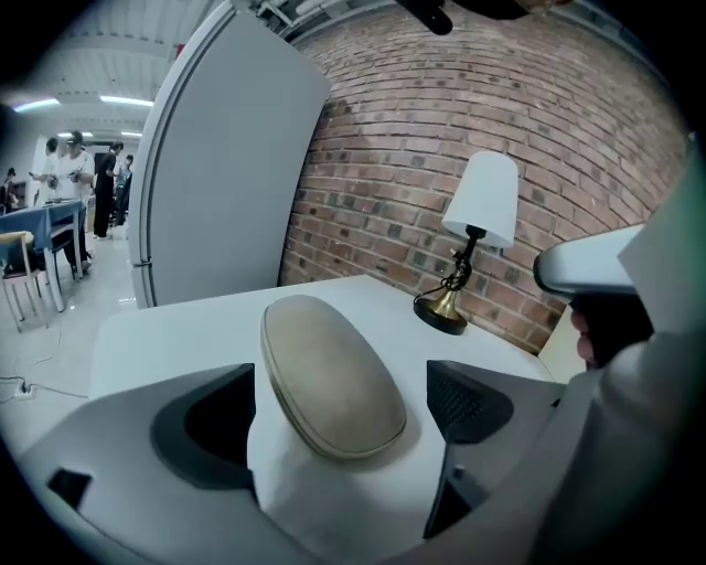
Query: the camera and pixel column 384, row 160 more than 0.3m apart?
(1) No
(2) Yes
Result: (2)
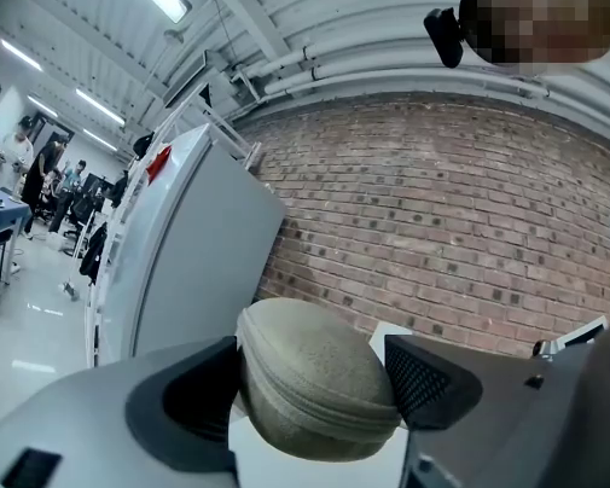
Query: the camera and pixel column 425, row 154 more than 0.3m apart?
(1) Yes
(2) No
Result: (1)
